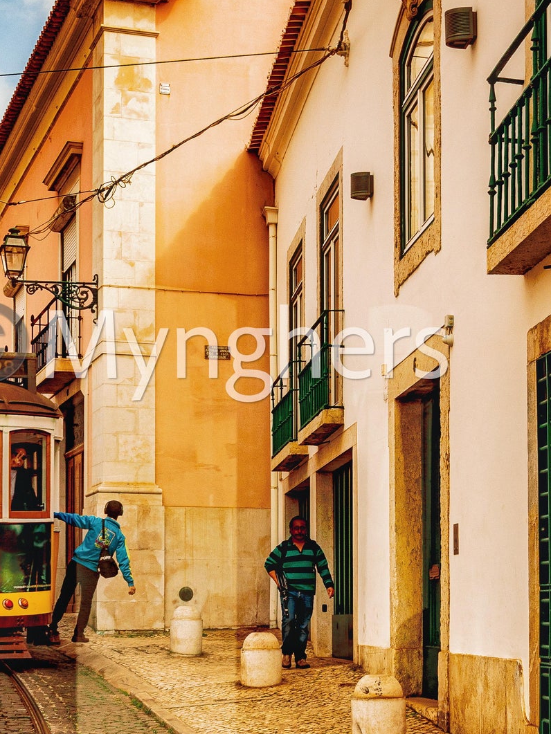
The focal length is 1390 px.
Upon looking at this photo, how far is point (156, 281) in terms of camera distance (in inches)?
724

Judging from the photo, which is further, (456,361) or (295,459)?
(295,459)

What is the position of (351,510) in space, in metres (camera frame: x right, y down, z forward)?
(0.73, 1.39, 13.50)

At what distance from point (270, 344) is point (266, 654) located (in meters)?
7.81

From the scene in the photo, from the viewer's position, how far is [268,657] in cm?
1153

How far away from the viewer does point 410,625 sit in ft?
35.2

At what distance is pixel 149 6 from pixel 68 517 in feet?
26.9

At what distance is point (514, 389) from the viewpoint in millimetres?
7832

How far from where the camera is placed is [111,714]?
1032 centimetres

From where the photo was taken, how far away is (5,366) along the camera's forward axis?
13.9 meters

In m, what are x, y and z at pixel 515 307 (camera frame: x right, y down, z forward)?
(1.34, -0.33, 7.83)

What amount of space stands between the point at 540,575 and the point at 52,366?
1330 cm

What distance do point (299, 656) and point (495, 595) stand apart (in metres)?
5.24

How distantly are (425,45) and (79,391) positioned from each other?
1042 cm

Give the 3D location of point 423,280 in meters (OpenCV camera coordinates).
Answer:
(1.06, -0.62, 10.01)

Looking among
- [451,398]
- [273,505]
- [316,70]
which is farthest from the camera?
[273,505]

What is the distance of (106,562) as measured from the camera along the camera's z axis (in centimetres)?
1406

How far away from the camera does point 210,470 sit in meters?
18.5

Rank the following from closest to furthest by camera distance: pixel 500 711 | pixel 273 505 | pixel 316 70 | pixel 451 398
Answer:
1. pixel 500 711
2. pixel 451 398
3. pixel 316 70
4. pixel 273 505

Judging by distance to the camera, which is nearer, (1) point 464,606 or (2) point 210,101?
(1) point 464,606

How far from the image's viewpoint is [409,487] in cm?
1092

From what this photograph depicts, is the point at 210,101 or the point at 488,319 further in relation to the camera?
the point at 210,101

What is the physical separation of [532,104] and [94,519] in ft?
26.0
